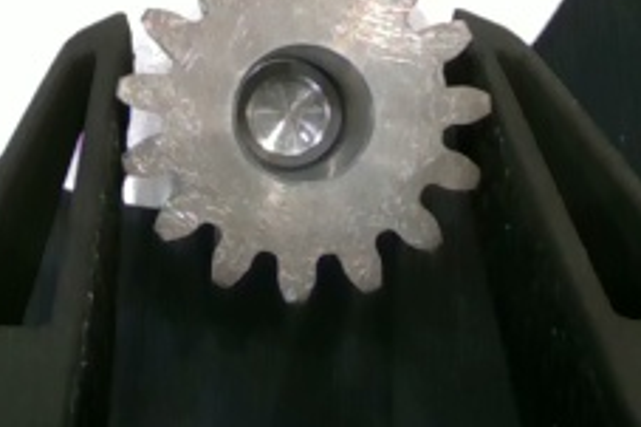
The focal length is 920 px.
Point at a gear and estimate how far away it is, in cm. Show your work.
Location: (306, 103)
Endpoints: (165, 126), (485, 101)
Size in the image = sqrt((485 - 165)^2 + (126 - 101)^2) = 321 px
Actual size: about 3.5 cm
Depth = focal length * actual size / size in the image = 920 * 3.5 / 321 = 10.0 cm
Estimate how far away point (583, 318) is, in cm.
7.7
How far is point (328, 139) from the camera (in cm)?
10.7
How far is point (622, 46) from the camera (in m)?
0.150
